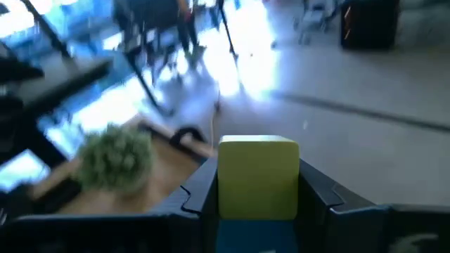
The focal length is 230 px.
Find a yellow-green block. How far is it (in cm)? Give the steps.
Pixel: (258, 157)
Edge pixels: (217, 177), (297, 177)
Size in pixels = 297 − 217 = 80 px
Real size ≈ 3.0 cm
Depth = focal length × real size / size in pixels = 230 × 3.0 / 80 = 8.6 cm
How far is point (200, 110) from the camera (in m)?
2.370
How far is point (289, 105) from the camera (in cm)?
209.0
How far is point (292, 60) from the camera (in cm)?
274.7
